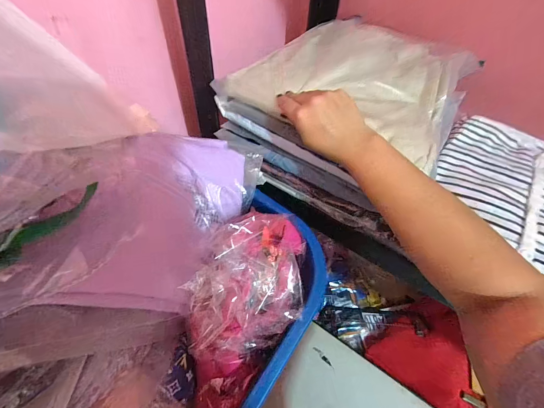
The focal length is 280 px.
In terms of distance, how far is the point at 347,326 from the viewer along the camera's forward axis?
1005 millimetres

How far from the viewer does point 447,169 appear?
1.431 feet

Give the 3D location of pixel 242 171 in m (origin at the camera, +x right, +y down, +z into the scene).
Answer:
(-0.038, -0.042, 0.364)

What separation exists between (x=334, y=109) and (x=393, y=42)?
1.002 ft

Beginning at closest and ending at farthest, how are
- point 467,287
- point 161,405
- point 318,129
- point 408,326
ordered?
point 161,405 < point 467,287 < point 318,129 < point 408,326

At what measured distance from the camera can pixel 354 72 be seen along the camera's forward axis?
0.46m

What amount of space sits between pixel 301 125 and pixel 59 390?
1.041 feet

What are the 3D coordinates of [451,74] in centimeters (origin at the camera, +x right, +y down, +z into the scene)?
(28.5, -20.7, 44.4)

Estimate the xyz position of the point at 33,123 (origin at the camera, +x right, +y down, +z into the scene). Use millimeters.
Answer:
(-107, -36, 126)

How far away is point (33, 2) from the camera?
0.39 m

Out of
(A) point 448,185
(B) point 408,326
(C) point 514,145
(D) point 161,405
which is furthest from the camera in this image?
(B) point 408,326

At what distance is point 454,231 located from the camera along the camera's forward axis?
10.57 inches

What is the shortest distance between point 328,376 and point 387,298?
68.6 cm

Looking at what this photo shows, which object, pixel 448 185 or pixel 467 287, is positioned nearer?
pixel 467 287

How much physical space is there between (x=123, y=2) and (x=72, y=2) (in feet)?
0.23

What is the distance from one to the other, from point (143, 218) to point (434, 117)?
0.42 metres

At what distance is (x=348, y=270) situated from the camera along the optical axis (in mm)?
1132

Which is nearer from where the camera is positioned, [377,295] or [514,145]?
[514,145]

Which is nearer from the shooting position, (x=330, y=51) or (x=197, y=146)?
(x=197, y=146)

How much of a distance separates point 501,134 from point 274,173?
1.278 ft

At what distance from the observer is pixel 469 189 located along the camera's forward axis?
1.321 ft

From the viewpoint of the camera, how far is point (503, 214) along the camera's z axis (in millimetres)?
367

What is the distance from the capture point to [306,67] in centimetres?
46.1
